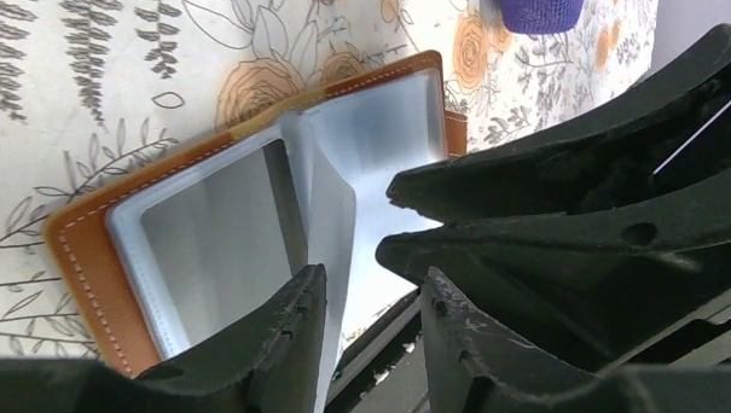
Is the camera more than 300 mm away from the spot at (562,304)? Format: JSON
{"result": false}
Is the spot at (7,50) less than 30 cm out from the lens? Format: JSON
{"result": true}
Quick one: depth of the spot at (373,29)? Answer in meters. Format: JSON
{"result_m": 0.21}
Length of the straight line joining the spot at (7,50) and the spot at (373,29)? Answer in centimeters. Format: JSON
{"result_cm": 13}
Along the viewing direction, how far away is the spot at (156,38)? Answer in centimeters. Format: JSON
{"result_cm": 14}
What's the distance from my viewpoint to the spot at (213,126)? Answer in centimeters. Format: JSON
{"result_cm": 16}
